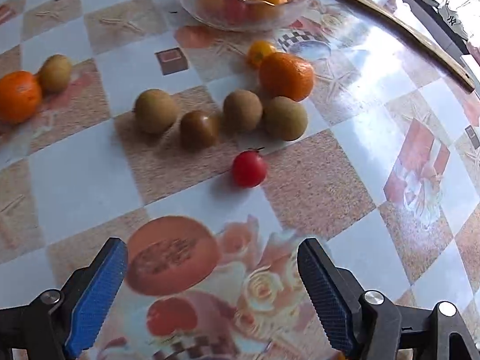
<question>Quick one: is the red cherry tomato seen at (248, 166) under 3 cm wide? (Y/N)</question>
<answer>Y.</answer>
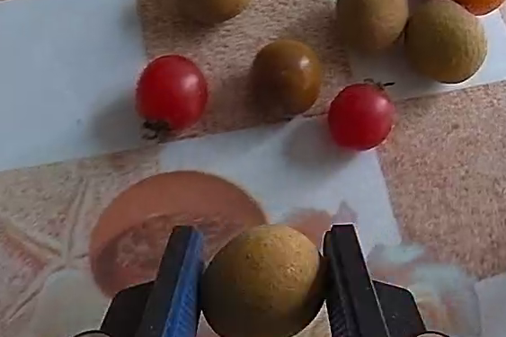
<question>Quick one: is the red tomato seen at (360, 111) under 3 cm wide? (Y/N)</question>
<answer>Y.</answer>
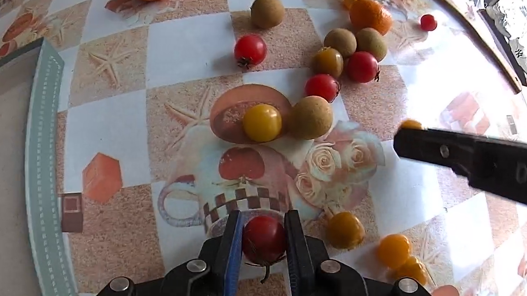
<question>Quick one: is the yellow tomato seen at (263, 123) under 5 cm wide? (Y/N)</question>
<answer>Y.</answer>
